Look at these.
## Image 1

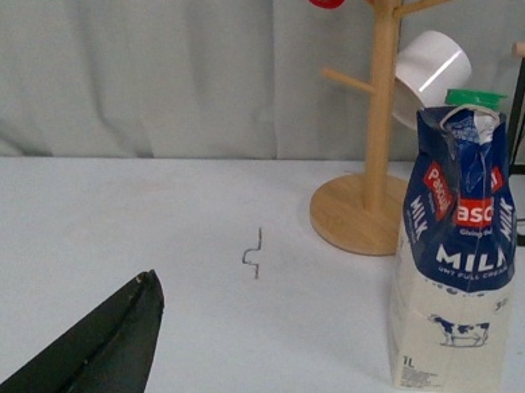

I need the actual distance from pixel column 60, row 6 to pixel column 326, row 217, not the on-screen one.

approximately 12.6 inches

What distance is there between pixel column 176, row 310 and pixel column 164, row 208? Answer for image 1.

approximately 5.7 inches

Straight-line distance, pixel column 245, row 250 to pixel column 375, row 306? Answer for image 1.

approximately 5.2 inches

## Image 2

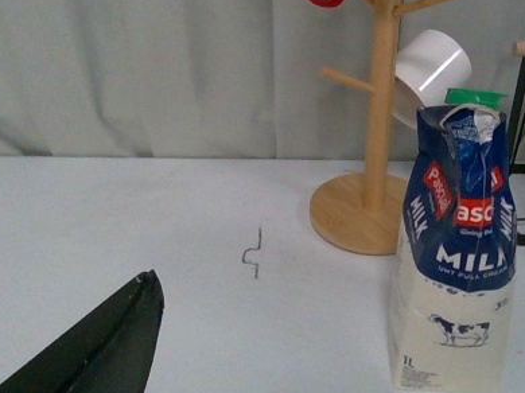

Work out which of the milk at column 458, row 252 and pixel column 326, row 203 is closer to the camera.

the milk at column 458, row 252

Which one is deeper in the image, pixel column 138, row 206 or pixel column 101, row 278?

pixel column 138, row 206

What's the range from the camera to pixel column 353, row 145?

approximately 23.9 inches

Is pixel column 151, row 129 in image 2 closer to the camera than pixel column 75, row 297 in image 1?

no

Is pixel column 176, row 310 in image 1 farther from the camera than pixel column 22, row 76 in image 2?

no

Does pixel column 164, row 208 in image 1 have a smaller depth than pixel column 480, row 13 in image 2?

no

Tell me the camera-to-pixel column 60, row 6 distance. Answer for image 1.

approximately 20.4 inches

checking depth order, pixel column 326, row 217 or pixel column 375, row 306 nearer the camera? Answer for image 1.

pixel column 375, row 306

